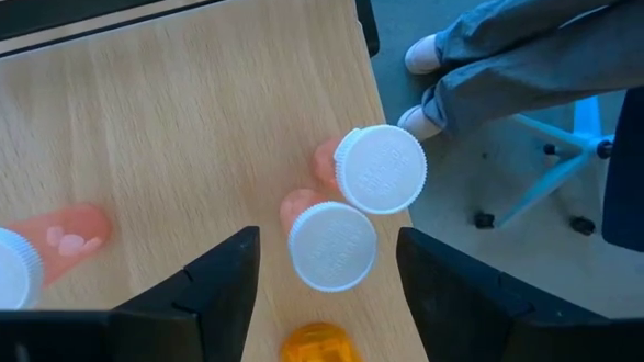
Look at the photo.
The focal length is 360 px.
Query: A list of the two items meant to run from left to right was accidentally written right to left. Which item heads that mistaken list, the pink medicine bottle seen at (6, 260) or the orange bottle seen at (320, 358)?
Result: The orange bottle.
Query: To centre the pink medicine bottle seen at (6, 260) in the photo, should the pink medicine bottle seen at (6, 260) be slid left or right, as seen from the camera?
Result: Right.
Query: Lowering the maximum range of a depth filter until one of the pink medicine bottle seen at (6, 260) or the orange bottle seen at (320, 358) is dropped, which goes first?
Result: The orange bottle.
